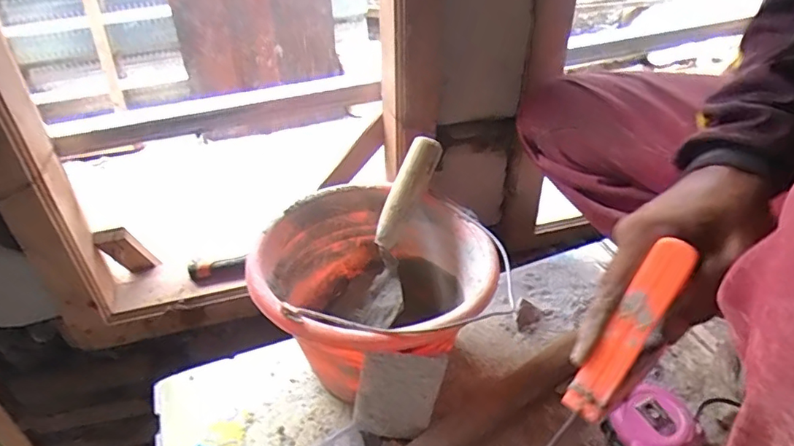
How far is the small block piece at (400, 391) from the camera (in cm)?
49.2
